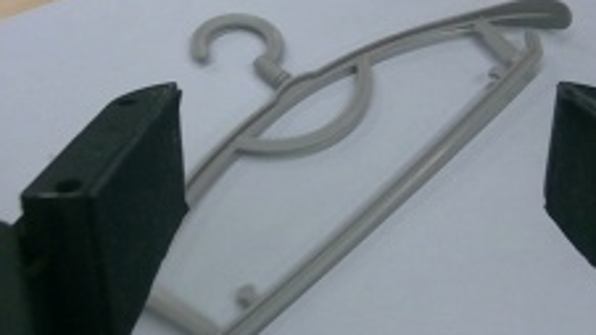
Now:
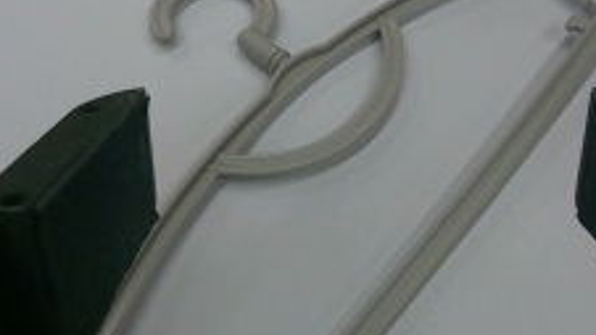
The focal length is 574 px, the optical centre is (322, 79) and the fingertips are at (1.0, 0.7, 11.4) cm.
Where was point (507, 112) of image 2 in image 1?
[442, 127]
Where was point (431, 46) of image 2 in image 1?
[392, 79]
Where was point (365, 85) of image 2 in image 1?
[343, 101]
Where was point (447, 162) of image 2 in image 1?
[396, 155]
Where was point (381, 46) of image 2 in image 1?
[356, 76]
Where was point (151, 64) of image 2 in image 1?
[187, 76]
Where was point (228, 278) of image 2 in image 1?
[239, 216]
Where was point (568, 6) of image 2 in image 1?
[491, 61]
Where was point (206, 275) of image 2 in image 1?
[224, 213]
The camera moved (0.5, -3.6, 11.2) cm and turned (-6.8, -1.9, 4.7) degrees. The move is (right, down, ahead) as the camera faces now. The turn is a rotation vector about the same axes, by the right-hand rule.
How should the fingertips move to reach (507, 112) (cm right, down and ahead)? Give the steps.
In image 1: (442, 127)
Lens distortion: small
With the camera's turn undone = (442, 127) rotated by (6.8, 1.9, -4.7) degrees = (463, 48)
Disparity in y = 48 − 112 = -64 px
Pixels from centre = 48 − 79 = -31 px
Depth = (focal length × move down − pixels from centre × move ahead) ÷ disparity = (574 × (-3.6) − (-31) × 11.2) ÷ (-64) = (-2066.4 − (-347.2)) ÷ (-64) = -1719.2 ÷ (-64) = 26.9 cm
Right of the camera = (x − centre x) × depth ÷ focal length = (507 − 322) × 26.9 ÷ 574 = 8.7 cm
Down from the camera = (y − centre y) × depth ÷ focal length = (112 − 79) × 26.9 ÷ 574 = 1.5 cm
Offset = (right, down, depth) − fingertips = (8.7, 1.5, 26.9) − (1.0, 0.7, 11.4) = (7.7, 0.8, 15.5) cm
Would the fingertips close on that exact spot? no
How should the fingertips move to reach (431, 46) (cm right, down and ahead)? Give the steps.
In image 1: (392, 79)
Lens distortion: small
With the camera's turn undone = (392, 79) rotated by (6.8, 1.9, -4.7) degrees = (409, 4)
Disparity in y = 4 − 46 = -42 px
Pixels from centre = 4 − 79 = -75 px
Depth = (focal length × move down − pixels from centre × move ahead) ÷ disparity = (574 × (-3.6) − (-75) × 11.2) ÷ (-42) = (-2066.4 − (-840)) ÷ (-42) = -1226.4 ÷ (-42) = 29.2 cm
Right of the camera = (x − centre x) × depth ÷ focal length = (431 − 322) × 29.2 ÷ 574 = 5.5 cm
Down from the camera = (y − centre y) × depth ÷ focal length = (46 − 79) × 29.2 ÷ 574 = -1.7 cm
Offset = (right, down, depth) − fingertips = (5.5, -1.7, 29.2) − (1.0, 0.7, 11.4) = (4.5, -2.4, 17.8) cm
Would the fingertips close on that exact spot? no
